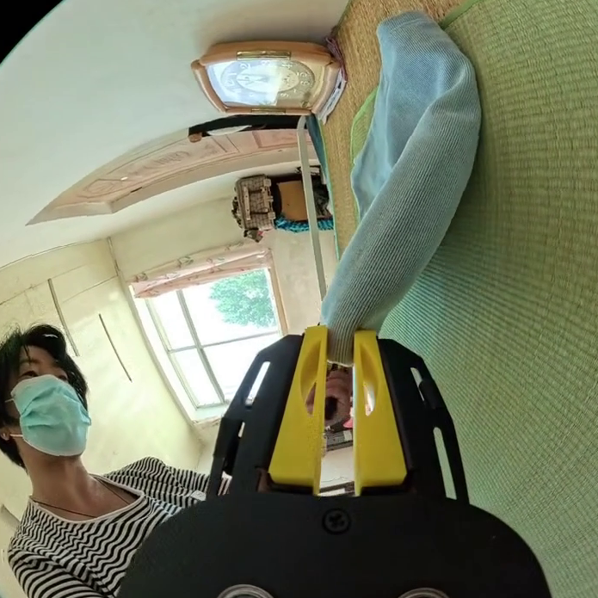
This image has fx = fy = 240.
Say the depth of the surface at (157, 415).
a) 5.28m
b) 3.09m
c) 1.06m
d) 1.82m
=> b
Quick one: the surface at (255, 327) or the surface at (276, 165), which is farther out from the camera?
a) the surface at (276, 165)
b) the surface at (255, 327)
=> b
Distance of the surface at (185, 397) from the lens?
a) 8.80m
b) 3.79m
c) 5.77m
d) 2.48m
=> b
